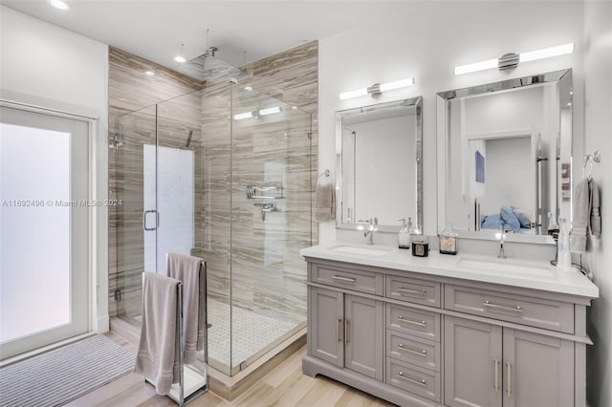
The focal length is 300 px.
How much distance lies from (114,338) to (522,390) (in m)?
3.11

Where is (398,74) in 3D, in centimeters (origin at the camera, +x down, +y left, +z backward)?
(-102, -73, -237)

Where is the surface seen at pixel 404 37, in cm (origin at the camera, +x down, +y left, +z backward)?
(-129, -77, -232)

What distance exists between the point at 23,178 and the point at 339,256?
2.62 metres

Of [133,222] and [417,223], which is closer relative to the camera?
[417,223]

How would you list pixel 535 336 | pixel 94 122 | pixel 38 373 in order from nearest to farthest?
pixel 535 336 < pixel 38 373 < pixel 94 122

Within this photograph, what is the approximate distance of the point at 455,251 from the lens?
2043mm

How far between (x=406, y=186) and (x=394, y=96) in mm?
727

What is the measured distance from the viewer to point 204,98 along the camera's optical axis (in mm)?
2564

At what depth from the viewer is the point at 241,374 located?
2039mm

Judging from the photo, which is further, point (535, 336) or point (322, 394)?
point (322, 394)

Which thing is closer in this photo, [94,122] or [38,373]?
[38,373]

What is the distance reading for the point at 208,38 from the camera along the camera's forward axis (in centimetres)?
275

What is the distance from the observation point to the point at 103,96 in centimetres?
285

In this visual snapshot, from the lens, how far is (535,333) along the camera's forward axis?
1443mm

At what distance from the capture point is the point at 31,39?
240cm

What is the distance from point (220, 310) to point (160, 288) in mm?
512

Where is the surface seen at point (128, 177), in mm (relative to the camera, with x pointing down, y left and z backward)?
(-260, 1756, -2957)

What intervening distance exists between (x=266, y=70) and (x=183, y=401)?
299 cm

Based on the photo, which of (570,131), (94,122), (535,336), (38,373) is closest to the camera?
(535,336)

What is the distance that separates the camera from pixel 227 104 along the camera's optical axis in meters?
2.31

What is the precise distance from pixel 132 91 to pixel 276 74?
1491 millimetres

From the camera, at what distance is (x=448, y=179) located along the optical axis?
2146 mm
